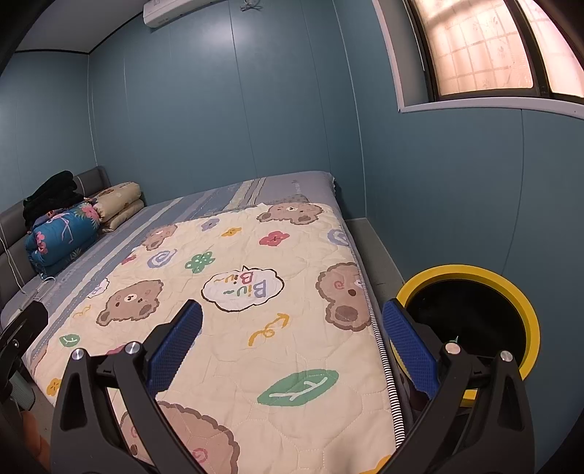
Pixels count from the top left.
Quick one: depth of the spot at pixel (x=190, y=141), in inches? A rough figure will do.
65 in

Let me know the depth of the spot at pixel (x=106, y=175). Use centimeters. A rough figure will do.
177 cm

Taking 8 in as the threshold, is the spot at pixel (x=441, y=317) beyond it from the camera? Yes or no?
yes

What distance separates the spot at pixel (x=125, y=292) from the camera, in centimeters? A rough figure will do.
52 cm

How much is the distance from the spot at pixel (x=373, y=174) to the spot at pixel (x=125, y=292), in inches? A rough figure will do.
61 in

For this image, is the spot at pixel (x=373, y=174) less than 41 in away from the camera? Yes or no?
no

